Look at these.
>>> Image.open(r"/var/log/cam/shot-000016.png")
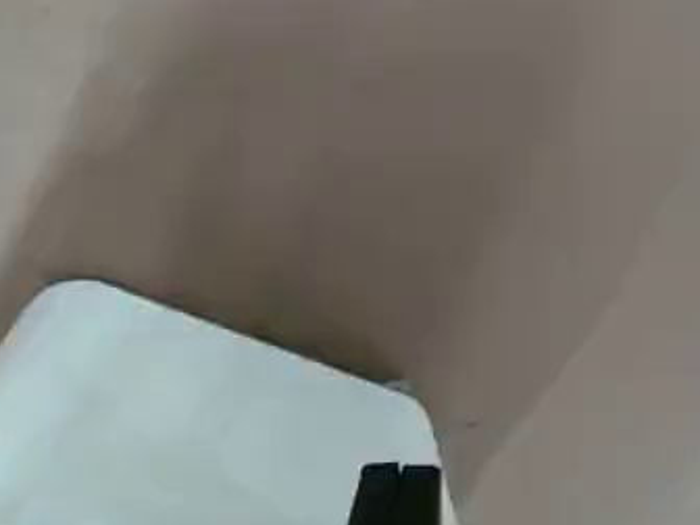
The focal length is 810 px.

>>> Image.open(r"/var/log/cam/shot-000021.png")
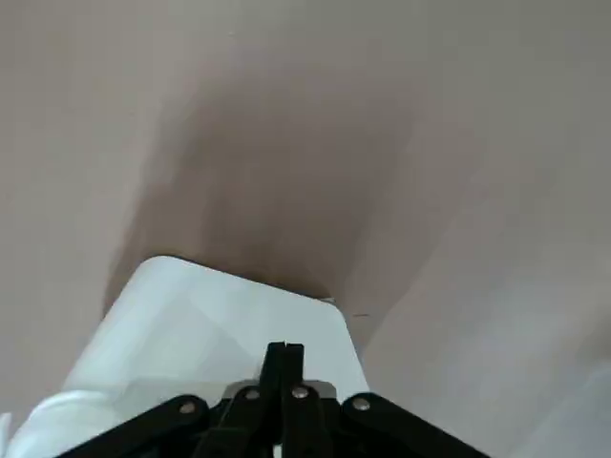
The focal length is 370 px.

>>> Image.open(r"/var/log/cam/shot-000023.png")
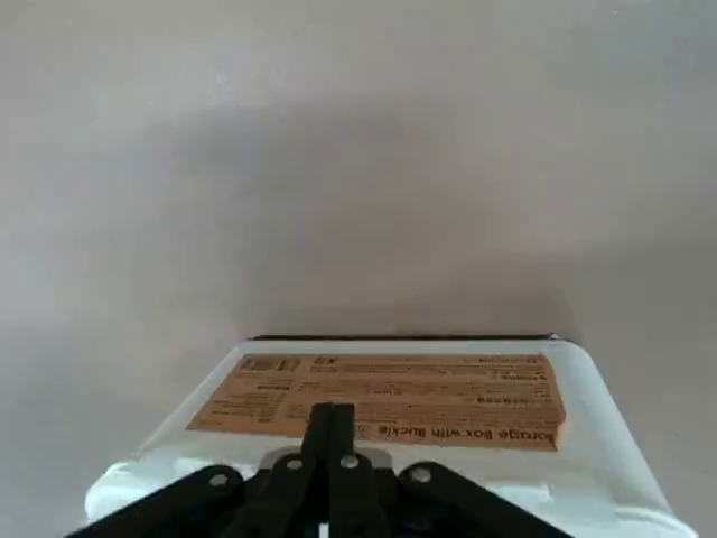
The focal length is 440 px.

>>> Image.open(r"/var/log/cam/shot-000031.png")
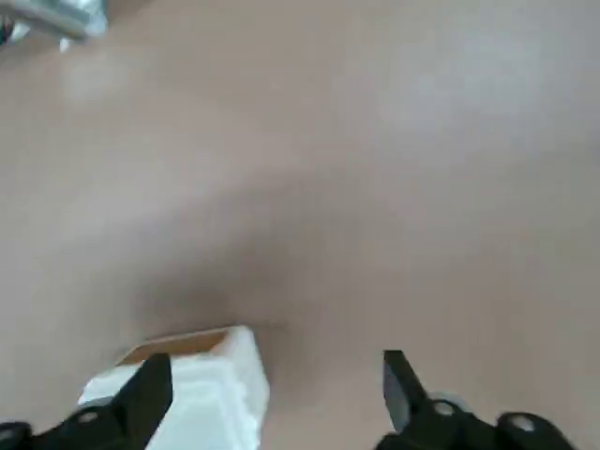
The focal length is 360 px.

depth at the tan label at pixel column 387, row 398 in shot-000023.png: 18.6cm
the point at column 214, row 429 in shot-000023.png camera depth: 17.9cm
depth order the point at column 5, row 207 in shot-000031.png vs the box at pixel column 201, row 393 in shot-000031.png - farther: the point at column 5, row 207 in shot-000031.png
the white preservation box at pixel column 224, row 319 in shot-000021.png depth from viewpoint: 18.0cm
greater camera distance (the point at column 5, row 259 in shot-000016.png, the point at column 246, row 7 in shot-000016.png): the point at column 5, row 259 in shot-000016.png
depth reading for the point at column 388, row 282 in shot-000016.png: 25.5cm
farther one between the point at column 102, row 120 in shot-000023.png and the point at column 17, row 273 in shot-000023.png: the point at column 17, row 273 in shot-000023.png
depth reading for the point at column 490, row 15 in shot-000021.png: 17.0cm
